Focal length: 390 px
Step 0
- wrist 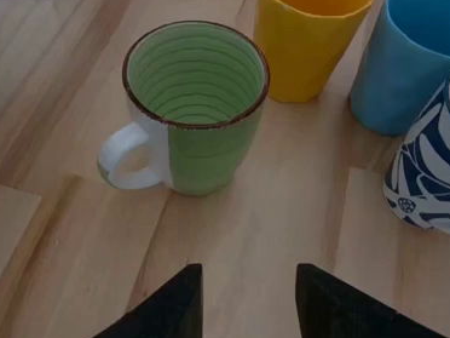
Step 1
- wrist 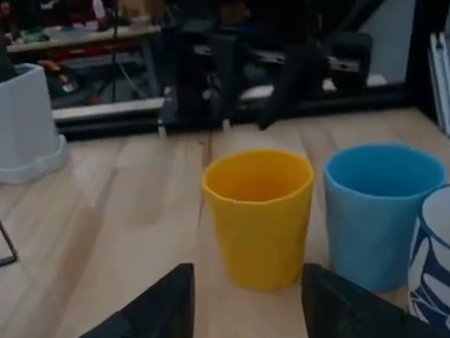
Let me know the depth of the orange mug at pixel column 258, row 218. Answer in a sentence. The orange mug at pixel column 258, row 218 sits about 286 mm away.
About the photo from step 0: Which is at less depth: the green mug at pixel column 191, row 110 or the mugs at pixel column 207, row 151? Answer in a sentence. The mugs are in front.
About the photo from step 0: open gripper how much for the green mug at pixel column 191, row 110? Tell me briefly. Close to 80 mm.
